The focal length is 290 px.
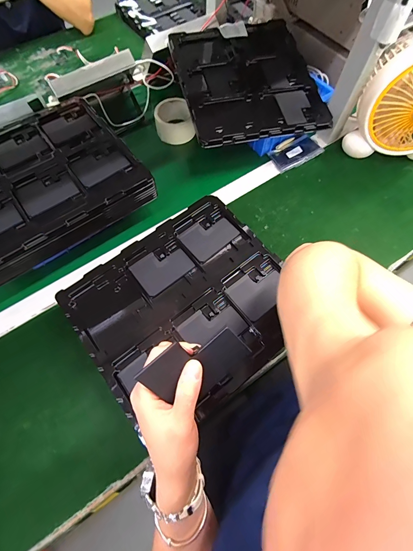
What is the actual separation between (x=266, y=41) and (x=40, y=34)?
28.43 inches

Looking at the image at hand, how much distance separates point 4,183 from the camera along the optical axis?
494mm

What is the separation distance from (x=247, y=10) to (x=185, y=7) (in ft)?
0.64

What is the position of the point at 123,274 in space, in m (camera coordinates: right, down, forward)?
(-0.135, -0.002, 0.476)

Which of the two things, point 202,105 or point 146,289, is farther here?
point 202,105

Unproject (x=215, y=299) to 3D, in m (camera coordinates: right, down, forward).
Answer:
(0.014, 0.037, 0.456)

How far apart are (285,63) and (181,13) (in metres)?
0.48

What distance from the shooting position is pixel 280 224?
593mm

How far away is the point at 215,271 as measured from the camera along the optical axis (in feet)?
1.55

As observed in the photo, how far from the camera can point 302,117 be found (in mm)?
589

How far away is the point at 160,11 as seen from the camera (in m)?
0.87

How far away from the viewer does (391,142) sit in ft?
2.22

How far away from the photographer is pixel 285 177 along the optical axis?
642 millimetres

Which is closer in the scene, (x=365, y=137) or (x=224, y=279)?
(x=224, y=279)

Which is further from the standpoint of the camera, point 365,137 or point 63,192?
point 365,137

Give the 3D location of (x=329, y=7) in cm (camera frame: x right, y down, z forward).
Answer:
(27.3, -59.0, 62.4)

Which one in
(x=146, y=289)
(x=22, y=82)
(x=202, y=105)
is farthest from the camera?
(x=22, y=82)

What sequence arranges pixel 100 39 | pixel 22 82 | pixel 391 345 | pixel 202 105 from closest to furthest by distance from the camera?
pixel 391 345 → pixel 202 105 → pixel 22 82 → pixel 100 39

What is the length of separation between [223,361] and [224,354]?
0.033ft

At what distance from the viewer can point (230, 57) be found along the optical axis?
2.139 feet

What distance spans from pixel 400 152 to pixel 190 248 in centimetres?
51.9

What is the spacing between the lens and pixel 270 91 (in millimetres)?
609

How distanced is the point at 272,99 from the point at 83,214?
0.45m
